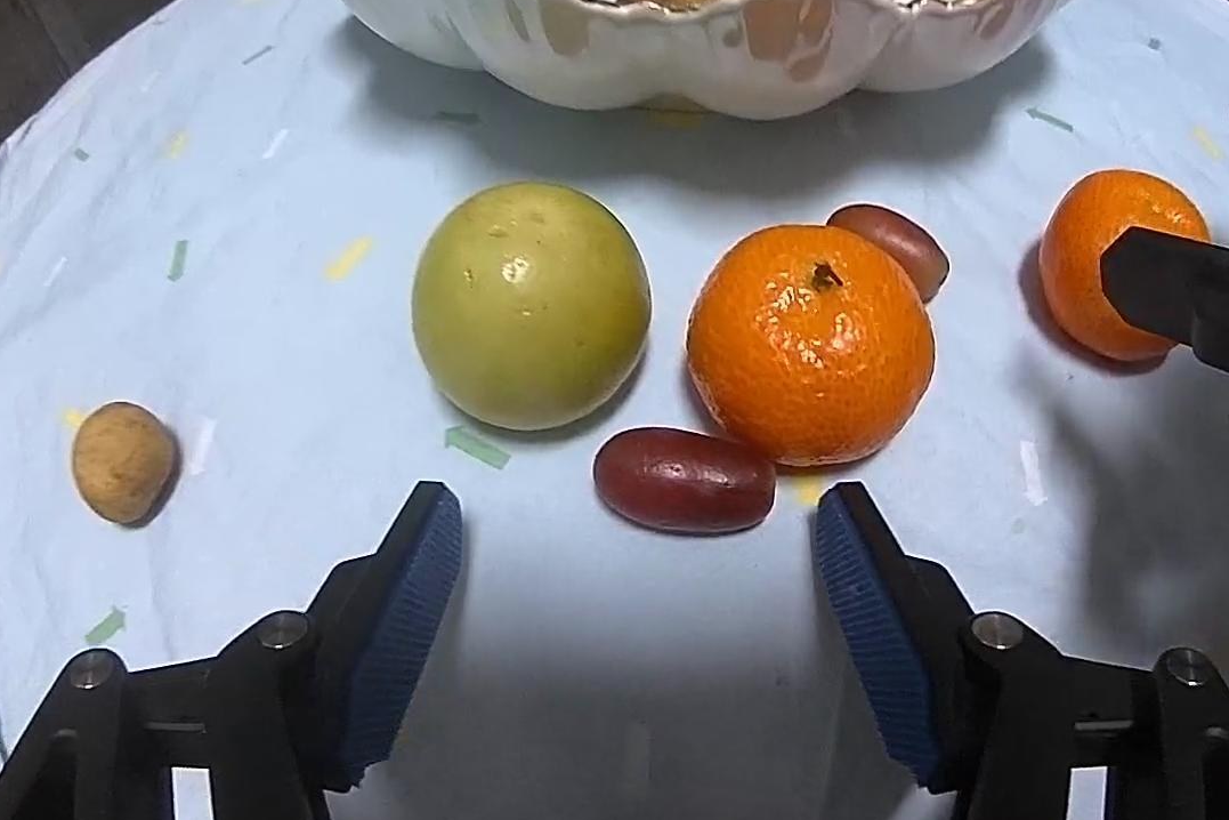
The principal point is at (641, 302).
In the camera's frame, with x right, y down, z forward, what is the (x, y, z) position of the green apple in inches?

-0.7, -0.2, 4.6

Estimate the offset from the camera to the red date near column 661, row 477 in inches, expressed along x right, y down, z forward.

0.2, 1.1, 4.7

